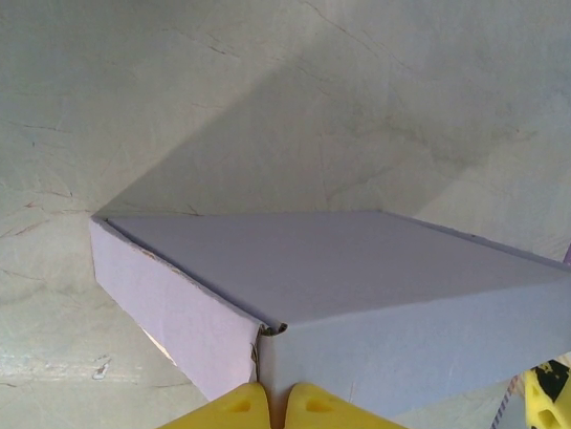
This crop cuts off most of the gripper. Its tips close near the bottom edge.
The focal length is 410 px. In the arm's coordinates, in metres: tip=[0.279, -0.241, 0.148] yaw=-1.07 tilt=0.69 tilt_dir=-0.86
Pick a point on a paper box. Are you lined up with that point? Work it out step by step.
Paper box: at (399, 314)
Going straight down, the gripper lands at: (203, 348)
Error right in the picture ≈ 0.038 m
Error up in the picture ≈ 0.012 m
Picture right, in the arm's axes = (cos(yaw), sin(yaw)) = (cos(-1.07), sin(-1.07)) = (0.480, -0.877)
Picture up, in the arm's axes = (-sin(yaw), cos(yaw)) = (0.877, 0.480)
Move = error right × picture right + error up × picture up = 0.038 × (0.480, -0.877) + 0.012 × (0.877, 0.480) = (0.029, -0.028) m
Target = tip + move = (0.279, -0.241) + (0.029, -0.028) = (0.308, -0.269) m
Length of the move = √(0.029² + (-0.028)²) = 0.040 m
Lined up (within 0.02 m)? 0.040 ≥ 0.02, so no
